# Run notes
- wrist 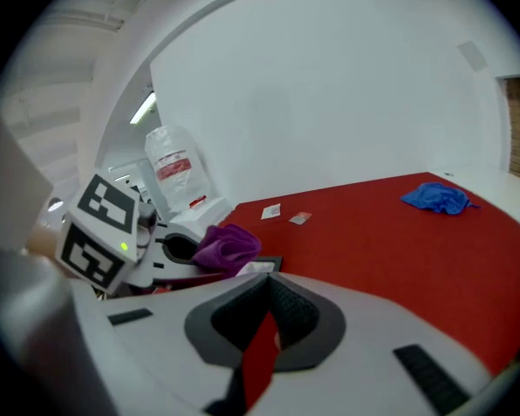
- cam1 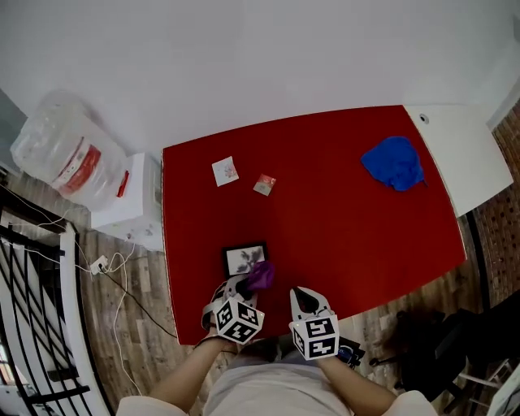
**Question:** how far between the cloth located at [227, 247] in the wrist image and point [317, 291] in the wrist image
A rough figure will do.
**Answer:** The distance of the cloth located at [227, 247] in the wrist image from point [317, 291] in the wrist image is about 12 cm.

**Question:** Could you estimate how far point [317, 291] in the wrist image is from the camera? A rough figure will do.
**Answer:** Relative to the camera, point [317, 291] in the wrist image sits at a depth of 7 cm.

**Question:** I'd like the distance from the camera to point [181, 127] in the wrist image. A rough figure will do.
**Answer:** Looking through the camera, point [181, 127] in the wrist image is about 59 cm away.

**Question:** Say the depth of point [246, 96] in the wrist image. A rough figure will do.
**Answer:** Relative to the camera, point [246, 96] in the wrist image sits at a depth of 56 cm.

